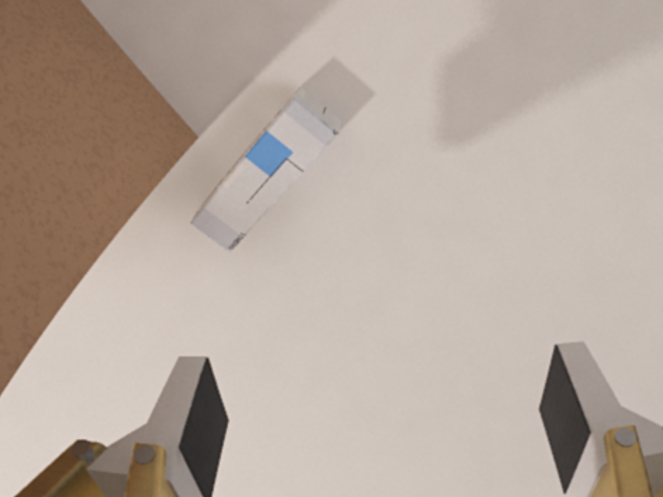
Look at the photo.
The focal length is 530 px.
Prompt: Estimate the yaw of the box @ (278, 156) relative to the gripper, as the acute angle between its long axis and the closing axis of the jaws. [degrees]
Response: 45°

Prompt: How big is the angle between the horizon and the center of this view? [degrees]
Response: 58°

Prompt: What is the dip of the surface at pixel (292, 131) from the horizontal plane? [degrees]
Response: 0°

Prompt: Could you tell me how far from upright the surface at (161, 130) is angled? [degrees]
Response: 0°

